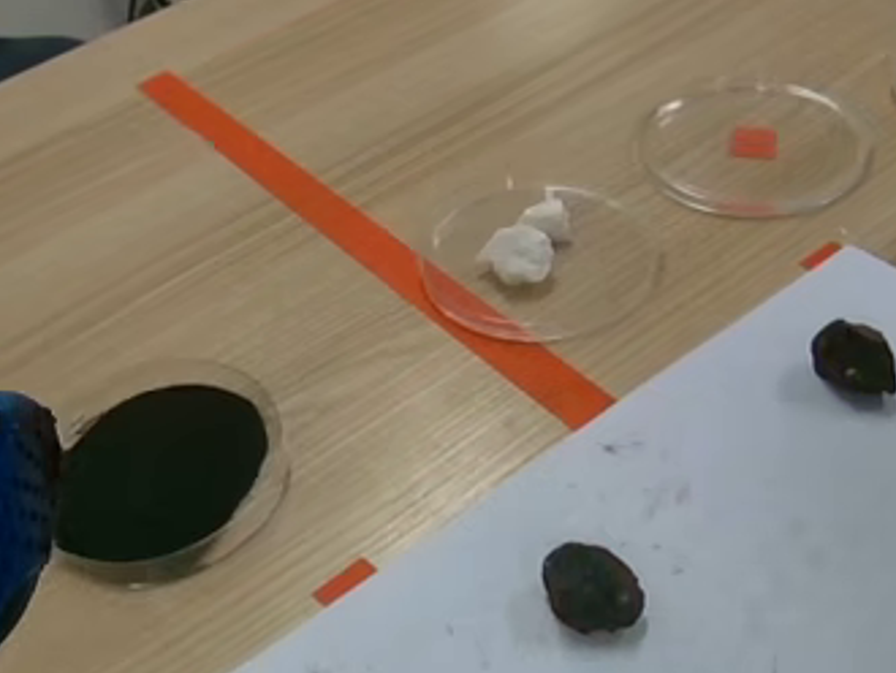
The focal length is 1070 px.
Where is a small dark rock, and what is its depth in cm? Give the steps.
Pixel: (590, 584)
Endpoints: (547, 588), (639, 588)
Size in pixels = 639 − 547 = 92 px
True size ≈ 2.6 cm
Depth = focal length × true size / size in pixels = 1070 × 2.6 / 92 = 30.2 cm
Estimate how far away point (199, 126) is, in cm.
51.8
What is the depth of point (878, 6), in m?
0.513
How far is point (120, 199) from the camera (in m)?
0.485
